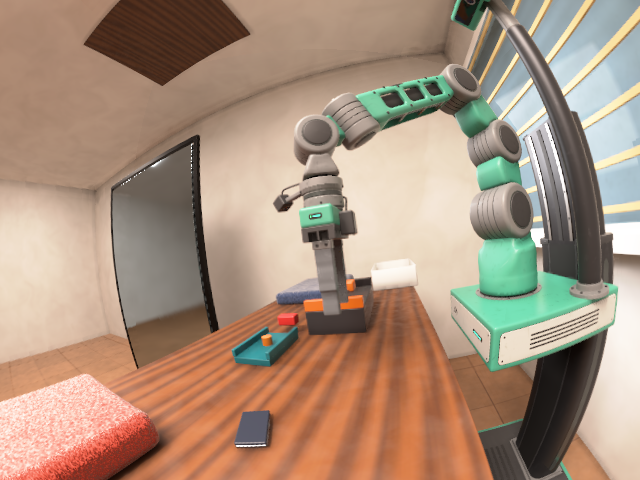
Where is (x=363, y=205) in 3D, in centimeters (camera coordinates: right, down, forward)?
(33.6, -26.6, 184.1)

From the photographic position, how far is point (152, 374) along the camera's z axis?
37.7 cm

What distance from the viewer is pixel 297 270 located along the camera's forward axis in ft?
6.547

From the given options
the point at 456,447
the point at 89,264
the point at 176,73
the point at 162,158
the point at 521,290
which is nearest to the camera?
the point at 456,447

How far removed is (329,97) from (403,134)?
738mm

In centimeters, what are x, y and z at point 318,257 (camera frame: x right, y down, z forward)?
(-0.2, 2.4, 33.5)

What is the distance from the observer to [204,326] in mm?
1236

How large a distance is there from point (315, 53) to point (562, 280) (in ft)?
7.226

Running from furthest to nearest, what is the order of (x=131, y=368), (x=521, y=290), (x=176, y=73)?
(x=131, y=368), (x=176, y=73), (x=521, y=290)

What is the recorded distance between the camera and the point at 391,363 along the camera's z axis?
381 millimetres

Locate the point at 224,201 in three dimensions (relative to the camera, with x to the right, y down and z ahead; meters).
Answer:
(-0.920, -0.371, 2.198)

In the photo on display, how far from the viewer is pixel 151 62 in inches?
47.93

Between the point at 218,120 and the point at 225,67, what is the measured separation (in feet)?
2.350

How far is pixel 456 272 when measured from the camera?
64.76 inches

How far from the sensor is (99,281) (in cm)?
308.8

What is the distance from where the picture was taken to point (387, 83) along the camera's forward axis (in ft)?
5.765

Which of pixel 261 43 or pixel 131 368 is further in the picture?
pixel 131 368

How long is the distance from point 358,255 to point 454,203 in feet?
2.811

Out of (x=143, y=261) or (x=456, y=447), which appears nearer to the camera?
(x=456, y=447)

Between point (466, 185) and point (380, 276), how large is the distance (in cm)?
120.6

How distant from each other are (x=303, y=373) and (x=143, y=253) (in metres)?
1.579

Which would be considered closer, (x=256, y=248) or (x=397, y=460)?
(x=397, y=460)

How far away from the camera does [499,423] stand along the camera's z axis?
76.8 cm
